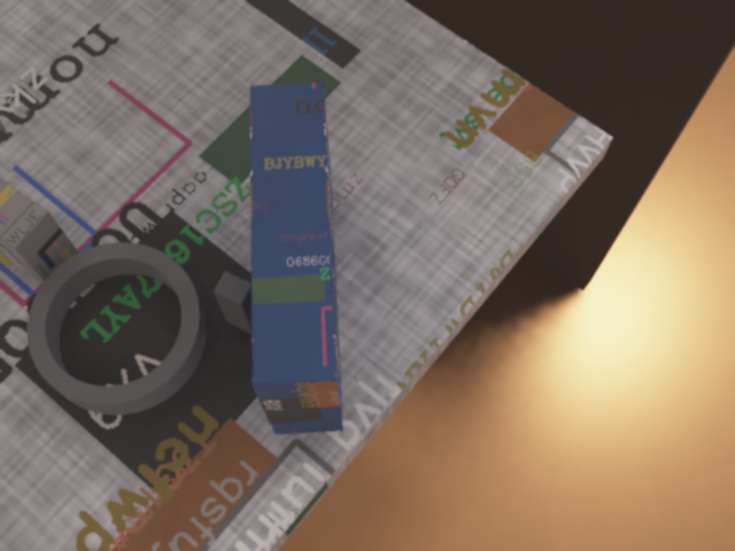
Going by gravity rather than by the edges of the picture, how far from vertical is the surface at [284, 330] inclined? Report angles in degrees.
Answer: around 90 degrees
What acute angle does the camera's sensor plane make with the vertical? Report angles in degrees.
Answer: around 68 degrees
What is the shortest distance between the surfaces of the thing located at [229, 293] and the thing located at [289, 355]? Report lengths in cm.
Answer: around 0.5 centimeters
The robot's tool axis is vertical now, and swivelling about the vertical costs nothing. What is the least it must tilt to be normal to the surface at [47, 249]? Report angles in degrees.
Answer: around 90 degrees
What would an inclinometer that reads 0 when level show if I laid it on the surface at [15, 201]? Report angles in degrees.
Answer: around 0 degrees
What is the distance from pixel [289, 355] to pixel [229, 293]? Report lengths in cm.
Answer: around 8.4 centimeters
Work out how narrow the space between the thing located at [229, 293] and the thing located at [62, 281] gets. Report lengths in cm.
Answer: around 1.2 centimeters
